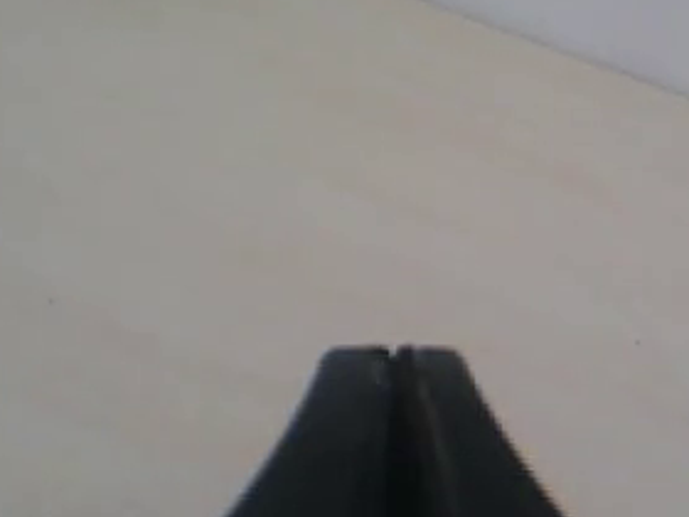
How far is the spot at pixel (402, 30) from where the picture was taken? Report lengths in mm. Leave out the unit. 645
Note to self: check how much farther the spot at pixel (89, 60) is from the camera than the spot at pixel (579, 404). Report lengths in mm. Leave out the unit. 91
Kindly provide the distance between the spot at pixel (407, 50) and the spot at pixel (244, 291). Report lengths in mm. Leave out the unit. 234
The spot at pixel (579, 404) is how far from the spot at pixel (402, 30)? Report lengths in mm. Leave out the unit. 273
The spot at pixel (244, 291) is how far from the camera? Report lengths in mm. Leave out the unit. 439
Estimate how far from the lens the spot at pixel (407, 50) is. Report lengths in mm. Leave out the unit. 628
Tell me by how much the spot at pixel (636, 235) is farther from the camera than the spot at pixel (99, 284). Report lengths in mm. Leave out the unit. 122
